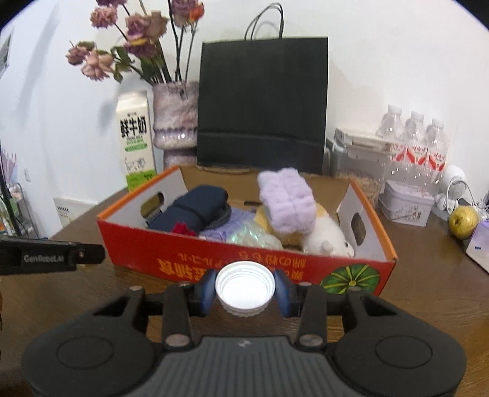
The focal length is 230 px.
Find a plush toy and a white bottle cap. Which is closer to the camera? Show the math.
Plush toy: pixel (327, 238), depth ≈ 24.7 cm
White bottle cap: pixel (244, 289), depth ≈ 11.9 cm
Depths: 11.9 < 24.7
Answer: white bottle cap
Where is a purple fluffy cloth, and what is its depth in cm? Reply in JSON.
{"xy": [287, 197], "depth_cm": 25.0}
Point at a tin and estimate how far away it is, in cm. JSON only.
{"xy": [408, 203], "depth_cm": 35.4}
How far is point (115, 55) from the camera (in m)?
0.329
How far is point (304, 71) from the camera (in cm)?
32.0
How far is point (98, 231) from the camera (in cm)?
33.5
